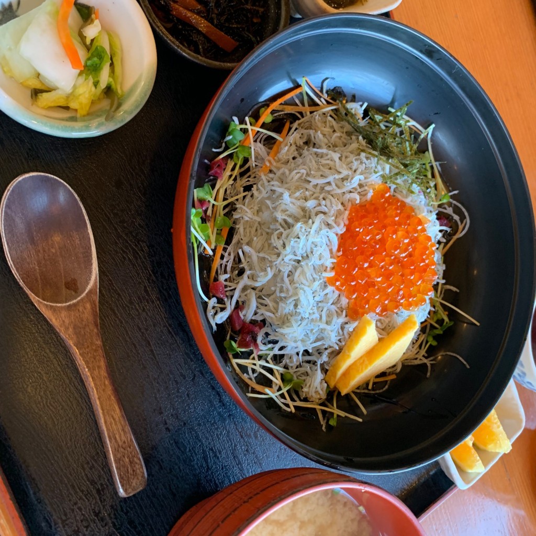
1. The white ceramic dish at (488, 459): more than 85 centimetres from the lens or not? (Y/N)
N
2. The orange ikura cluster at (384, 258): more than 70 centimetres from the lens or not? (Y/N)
N
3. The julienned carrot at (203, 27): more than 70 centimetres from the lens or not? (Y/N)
N
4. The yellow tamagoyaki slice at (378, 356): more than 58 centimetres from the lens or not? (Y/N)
N
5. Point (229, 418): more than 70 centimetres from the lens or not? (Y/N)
N
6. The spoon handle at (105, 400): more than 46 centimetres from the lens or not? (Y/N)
N
